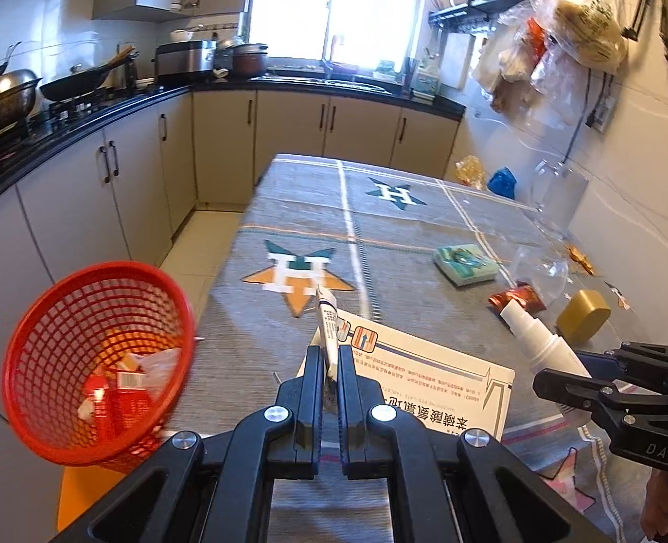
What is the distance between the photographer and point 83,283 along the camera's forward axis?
0.231 meters

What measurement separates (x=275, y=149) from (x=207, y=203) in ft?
1.796

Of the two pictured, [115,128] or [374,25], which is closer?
[115,128]

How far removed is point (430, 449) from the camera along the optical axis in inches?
2.48

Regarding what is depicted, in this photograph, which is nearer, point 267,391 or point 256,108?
point 267,391

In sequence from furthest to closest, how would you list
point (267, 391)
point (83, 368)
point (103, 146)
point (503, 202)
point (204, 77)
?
1. point (204, 77)
2. point (103, 146)
3. point (503, 202)
4. point (83, 368)
5. point (267, 391)

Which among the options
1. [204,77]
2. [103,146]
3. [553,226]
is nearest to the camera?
[553,226]

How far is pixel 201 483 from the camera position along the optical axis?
5.6 centimetres

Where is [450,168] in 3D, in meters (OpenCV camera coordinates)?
(0.649, -0.576, 1.505)

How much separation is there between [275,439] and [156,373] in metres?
0.230

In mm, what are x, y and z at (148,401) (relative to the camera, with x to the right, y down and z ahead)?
(-173, 120, 220)

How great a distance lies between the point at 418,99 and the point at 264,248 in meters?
1.820

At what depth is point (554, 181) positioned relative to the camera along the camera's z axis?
0.472 meters

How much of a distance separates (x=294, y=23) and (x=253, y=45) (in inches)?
15.98

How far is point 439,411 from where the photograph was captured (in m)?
0.123

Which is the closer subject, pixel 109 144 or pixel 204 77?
pixel 109 144

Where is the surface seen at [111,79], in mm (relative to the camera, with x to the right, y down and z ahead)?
(-1210, -1059, 1026)

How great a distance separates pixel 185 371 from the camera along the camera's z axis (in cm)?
17.8

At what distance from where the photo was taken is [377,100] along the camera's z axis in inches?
51.98

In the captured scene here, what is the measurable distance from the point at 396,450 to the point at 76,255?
0.957m

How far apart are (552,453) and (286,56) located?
7.264ft

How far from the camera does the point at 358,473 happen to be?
2.56 inches

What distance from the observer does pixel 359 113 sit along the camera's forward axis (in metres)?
1.364
